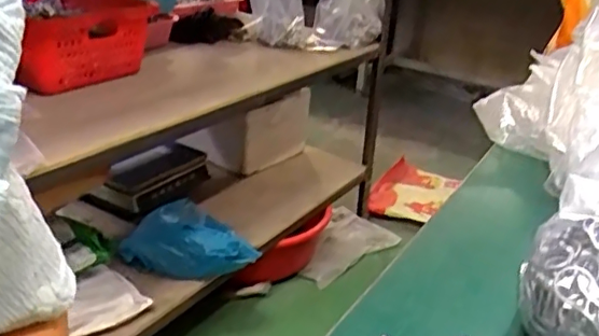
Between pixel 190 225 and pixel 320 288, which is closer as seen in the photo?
pixel 190 225

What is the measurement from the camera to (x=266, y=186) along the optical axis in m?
1.817

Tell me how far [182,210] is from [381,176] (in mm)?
1118

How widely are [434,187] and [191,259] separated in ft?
3.560

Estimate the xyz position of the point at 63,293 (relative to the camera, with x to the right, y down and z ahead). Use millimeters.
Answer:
(-125, 66, 326)

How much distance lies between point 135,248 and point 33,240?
1.040 m

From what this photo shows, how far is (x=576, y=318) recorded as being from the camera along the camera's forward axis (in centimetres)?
30.7

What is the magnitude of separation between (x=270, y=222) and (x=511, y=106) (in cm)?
104.1

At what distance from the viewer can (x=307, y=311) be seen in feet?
5.111

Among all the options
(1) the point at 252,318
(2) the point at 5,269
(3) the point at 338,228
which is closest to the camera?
(2) the point at 5,269

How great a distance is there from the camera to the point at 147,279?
1.276m

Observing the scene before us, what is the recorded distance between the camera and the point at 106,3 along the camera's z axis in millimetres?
1353

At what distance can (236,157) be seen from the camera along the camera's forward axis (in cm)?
177.4

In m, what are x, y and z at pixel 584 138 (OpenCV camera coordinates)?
(0.243, -0.025, 0.525)

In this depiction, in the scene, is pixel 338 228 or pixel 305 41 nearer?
pixel 305 41

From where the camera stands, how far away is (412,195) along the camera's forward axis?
83.52 inches

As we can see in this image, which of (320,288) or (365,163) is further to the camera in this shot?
(365,163)

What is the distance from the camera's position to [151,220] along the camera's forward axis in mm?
1337

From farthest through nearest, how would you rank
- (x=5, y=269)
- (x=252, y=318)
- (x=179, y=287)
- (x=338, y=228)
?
(x=338, y=228)
(x=252, y=318)
(x=179, y=287)
(x=5, y=269)

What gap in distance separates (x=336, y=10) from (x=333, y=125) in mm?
1127

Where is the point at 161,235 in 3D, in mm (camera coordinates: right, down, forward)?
(-295, 143, 1312)

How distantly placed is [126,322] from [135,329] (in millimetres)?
25

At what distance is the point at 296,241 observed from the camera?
5.482ft
